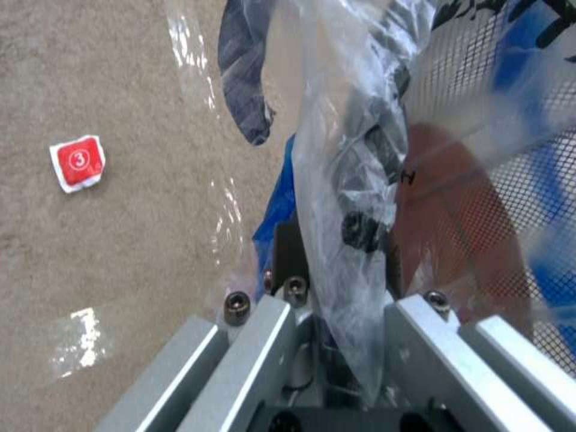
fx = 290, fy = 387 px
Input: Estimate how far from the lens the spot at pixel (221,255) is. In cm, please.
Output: around 35.1 centimeters
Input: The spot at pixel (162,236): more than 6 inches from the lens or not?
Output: yes
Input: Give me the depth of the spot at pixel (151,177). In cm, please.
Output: around 34.3 centimeters
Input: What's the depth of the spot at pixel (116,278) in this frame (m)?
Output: around 0.307 meters
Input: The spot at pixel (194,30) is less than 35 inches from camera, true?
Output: yes
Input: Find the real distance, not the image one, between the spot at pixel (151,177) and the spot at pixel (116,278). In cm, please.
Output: around 9.3 centimeters
